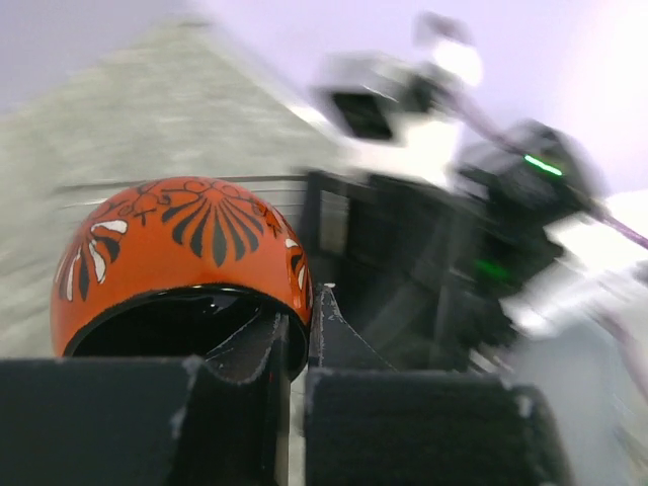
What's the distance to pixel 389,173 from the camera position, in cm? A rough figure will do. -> Approx. 22 cm.
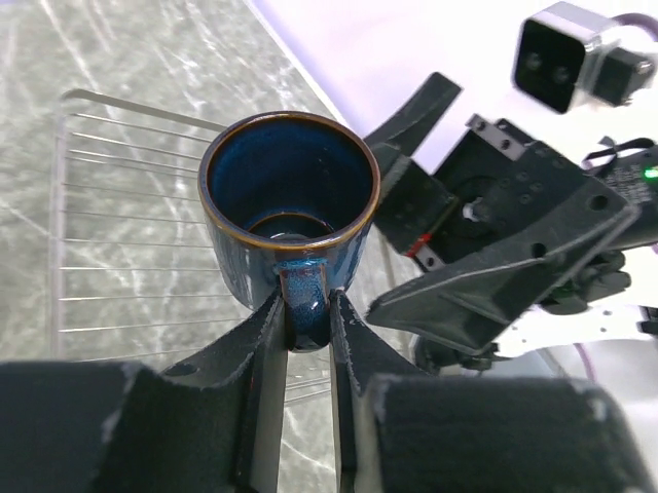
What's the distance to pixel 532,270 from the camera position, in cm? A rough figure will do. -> Approx. 18 cm.
